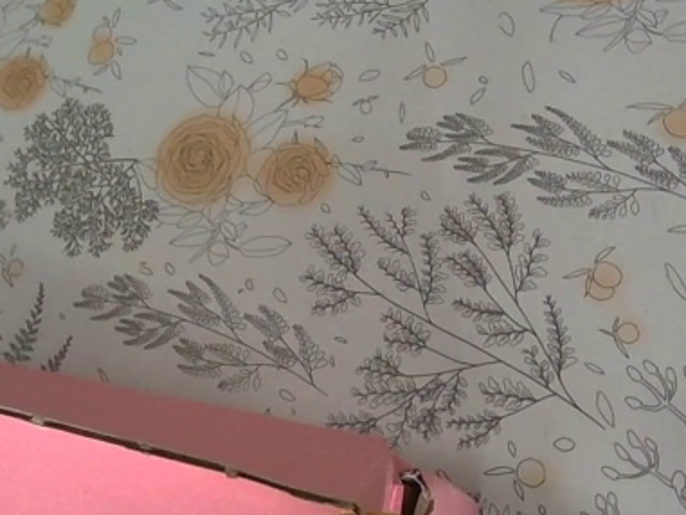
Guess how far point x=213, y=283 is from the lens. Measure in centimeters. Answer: Around 26.9 cm.
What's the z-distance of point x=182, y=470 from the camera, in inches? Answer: Around 3.9 in.
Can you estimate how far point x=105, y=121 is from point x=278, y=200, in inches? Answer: Around 3.6 in.
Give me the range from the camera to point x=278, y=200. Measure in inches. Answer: Around 10.7 in.
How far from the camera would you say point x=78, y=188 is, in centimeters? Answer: Around 29.9 cm.
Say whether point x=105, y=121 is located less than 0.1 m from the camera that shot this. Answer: Nope.
